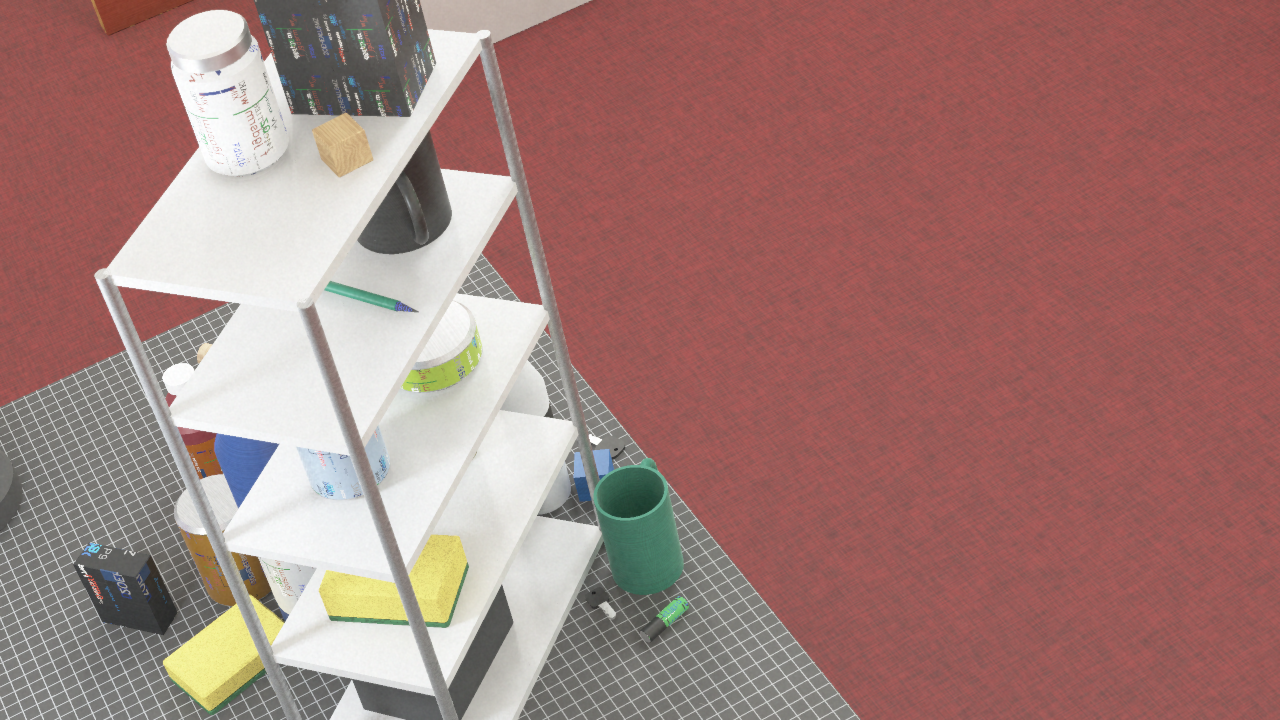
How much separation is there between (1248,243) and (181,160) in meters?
1.76

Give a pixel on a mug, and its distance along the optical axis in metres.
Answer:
[639,528], 1.925 metres

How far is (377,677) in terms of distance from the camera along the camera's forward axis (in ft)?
5.80

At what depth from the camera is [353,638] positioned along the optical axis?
1.80 metres

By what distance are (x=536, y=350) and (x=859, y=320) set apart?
3.381 ft

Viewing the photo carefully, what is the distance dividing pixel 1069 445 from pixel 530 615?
1.19 m

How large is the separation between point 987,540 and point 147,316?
4.578 ft

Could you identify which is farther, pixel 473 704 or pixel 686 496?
pixel 686 496

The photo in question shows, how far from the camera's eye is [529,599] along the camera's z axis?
6.529 ft

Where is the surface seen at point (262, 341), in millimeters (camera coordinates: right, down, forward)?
(-285, -14, 1657)

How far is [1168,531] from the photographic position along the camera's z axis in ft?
9.22

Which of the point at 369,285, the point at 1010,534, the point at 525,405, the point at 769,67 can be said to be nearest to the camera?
the point at 369,285

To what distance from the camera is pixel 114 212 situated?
365.2 cm

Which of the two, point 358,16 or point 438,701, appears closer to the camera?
point 358,16

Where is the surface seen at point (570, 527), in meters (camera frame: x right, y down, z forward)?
(-0.065, 0.156, 2.047)

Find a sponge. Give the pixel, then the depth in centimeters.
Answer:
(221,658), 197.1 centimeters

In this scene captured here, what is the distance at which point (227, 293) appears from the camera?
1485 mm

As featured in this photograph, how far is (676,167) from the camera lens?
3.51 metres

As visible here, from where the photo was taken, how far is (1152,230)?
3.23m
